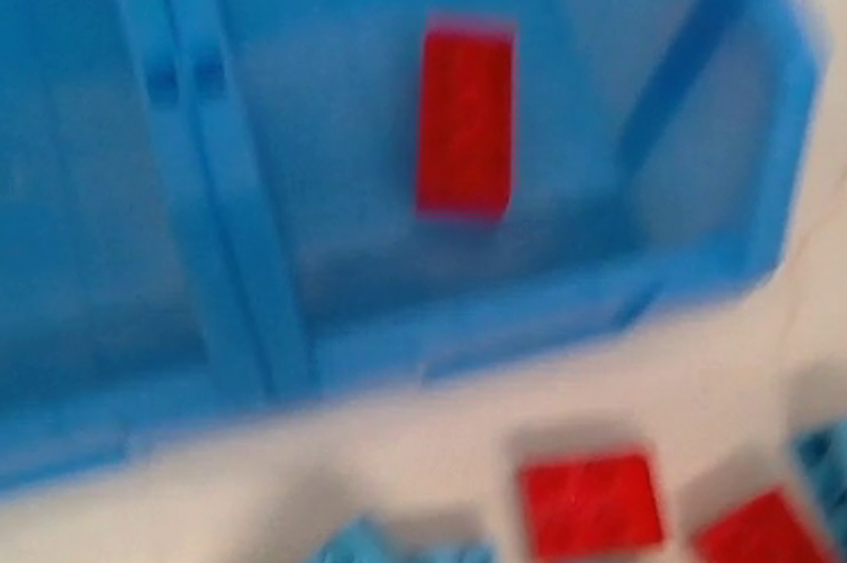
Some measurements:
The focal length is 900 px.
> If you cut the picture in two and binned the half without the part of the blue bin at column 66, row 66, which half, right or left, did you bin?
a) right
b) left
a
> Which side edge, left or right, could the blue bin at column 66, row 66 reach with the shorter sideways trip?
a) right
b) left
b
